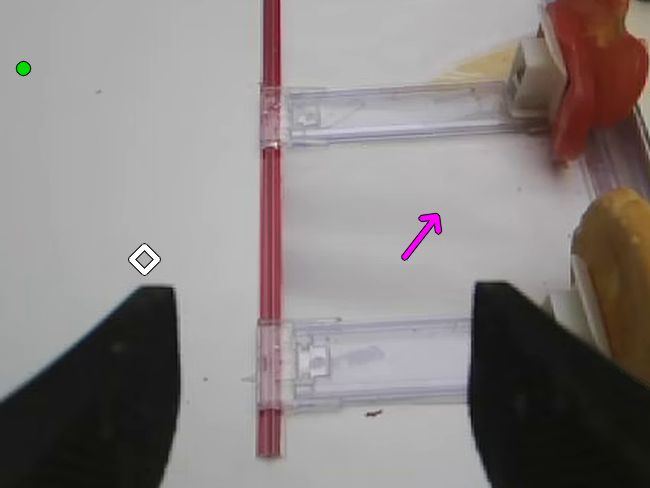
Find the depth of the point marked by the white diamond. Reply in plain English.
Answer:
The camera is separated from the point marked by the white diamond by 14.2 inches.
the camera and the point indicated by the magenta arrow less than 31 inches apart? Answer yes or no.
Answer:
Yes.
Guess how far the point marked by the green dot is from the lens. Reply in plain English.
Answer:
The camera sees the point marked by the green dot at a depth of 16.6 inches.
